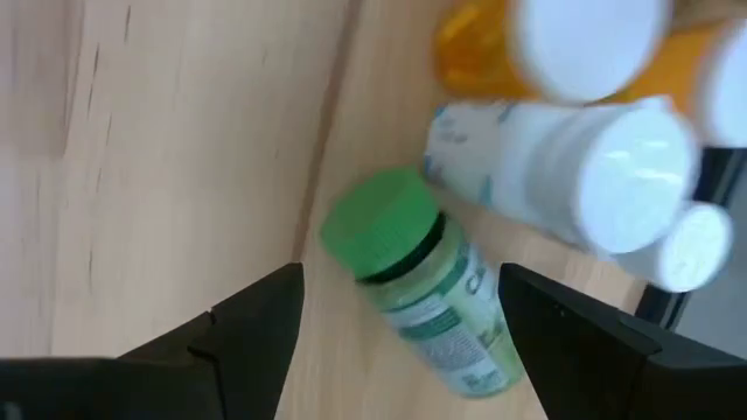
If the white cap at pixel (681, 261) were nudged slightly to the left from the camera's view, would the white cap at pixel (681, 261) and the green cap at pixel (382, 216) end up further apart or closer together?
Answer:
Closer together.
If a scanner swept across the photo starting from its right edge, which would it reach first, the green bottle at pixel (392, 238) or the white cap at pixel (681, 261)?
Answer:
The white cap.
